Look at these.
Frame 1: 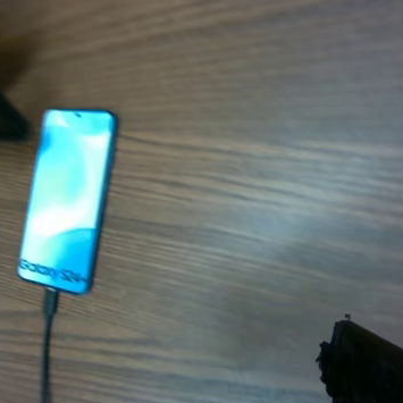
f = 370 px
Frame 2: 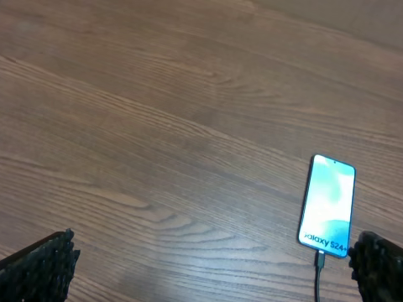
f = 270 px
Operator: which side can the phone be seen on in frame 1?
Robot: Left.
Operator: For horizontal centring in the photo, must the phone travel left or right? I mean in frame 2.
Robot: Left.
